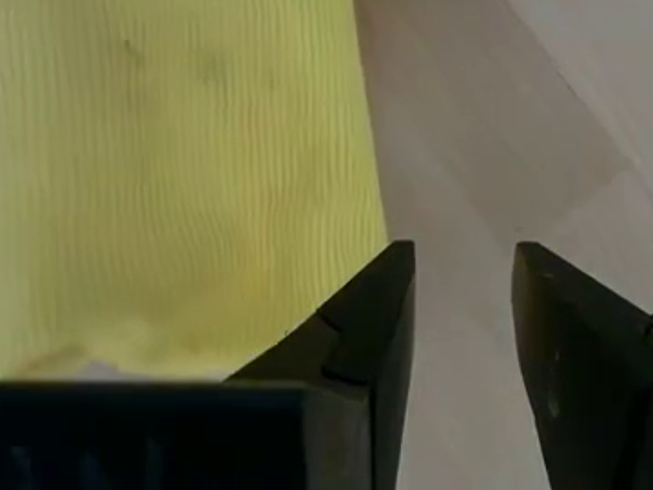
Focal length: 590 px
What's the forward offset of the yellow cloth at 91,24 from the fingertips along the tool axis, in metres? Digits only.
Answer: 0.035
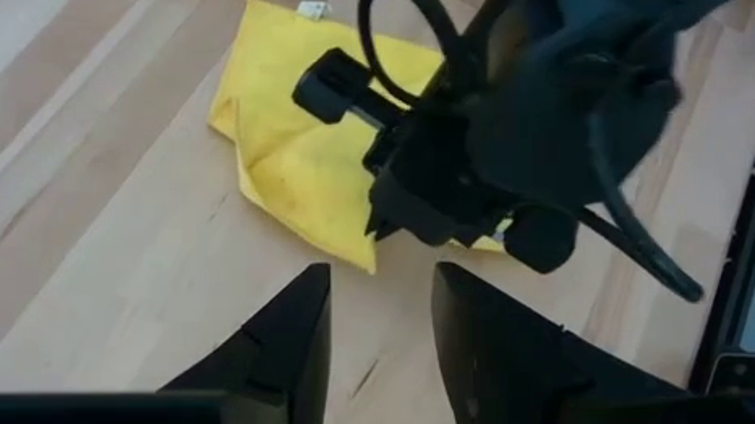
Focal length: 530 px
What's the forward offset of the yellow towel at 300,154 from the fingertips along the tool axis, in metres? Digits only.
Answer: 0.322
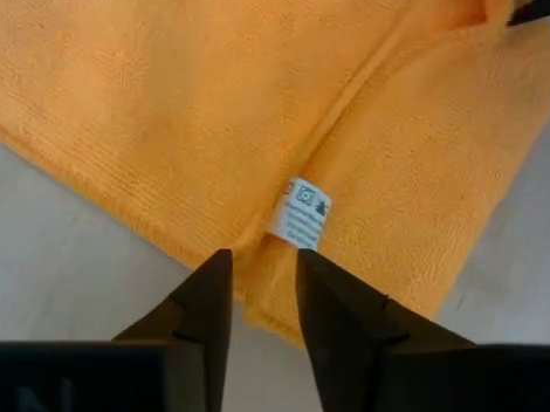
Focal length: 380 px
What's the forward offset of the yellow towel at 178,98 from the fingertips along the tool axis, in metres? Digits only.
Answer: 0.051
